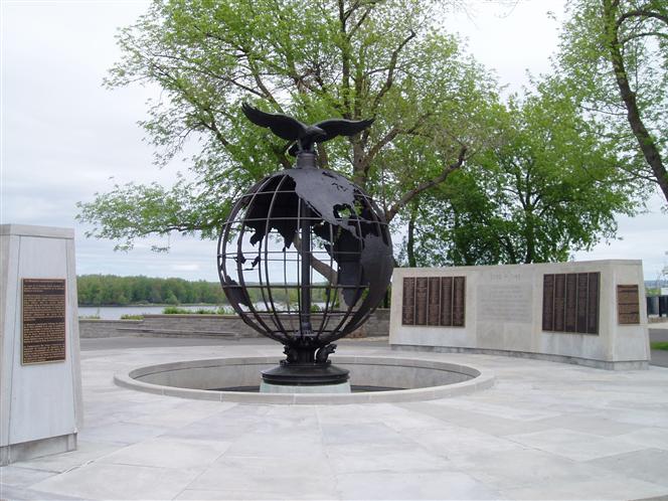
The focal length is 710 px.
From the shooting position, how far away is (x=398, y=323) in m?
18.7

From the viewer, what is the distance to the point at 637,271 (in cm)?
1491

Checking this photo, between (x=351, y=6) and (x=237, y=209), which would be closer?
(x=237, y=209)

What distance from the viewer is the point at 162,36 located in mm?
22629

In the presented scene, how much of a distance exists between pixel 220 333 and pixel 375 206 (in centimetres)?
1482

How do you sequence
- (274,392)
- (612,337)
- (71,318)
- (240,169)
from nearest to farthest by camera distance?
1. (71,318)
2. (274,392)
3. (612,337)
4. (240,169)

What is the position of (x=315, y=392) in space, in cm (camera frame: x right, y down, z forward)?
(-29, 224, 1116)

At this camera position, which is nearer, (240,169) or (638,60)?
(638,60)

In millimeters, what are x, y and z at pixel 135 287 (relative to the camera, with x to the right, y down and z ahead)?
(-9080, 1678, 32444)

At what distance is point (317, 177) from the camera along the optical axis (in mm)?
10977

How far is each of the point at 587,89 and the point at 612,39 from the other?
186cm

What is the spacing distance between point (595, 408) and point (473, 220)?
70.5 feet

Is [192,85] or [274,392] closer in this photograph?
[274,392]

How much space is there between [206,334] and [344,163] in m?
8.06

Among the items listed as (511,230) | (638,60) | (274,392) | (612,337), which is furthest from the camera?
(511,230)

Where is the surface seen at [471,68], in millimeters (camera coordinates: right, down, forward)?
(4538, -6000, 23450)

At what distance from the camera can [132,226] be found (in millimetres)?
24849

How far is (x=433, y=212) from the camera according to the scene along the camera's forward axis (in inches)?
1277

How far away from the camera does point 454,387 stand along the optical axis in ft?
34.9

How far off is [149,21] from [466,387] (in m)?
17.3

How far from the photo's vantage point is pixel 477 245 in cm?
3090

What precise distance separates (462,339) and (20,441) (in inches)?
503

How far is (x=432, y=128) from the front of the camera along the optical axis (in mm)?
22779
